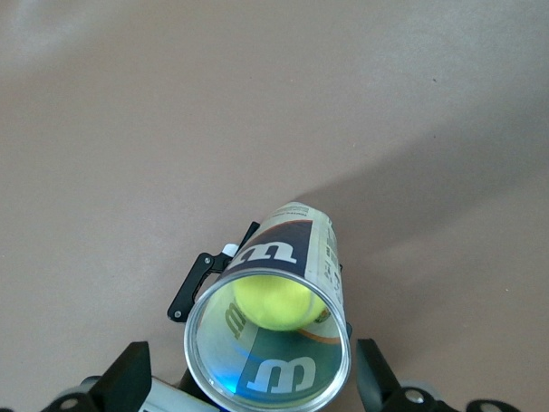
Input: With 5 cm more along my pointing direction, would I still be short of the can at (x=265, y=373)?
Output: nope
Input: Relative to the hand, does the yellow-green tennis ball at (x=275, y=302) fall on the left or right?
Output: Right.
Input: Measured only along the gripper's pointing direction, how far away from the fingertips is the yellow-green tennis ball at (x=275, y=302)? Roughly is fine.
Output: The yellow-green tennis ball at (x=275, y=302): 4 cm.
